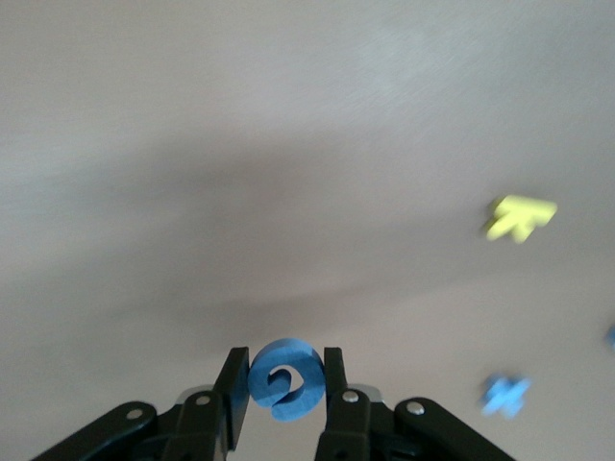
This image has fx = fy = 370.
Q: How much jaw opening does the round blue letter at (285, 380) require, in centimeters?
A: 3.4 cm
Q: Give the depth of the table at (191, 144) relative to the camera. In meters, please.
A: 0.206 m
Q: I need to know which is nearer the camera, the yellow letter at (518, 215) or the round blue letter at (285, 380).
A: the round blue letter
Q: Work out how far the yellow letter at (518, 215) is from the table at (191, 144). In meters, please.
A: 0.191 m
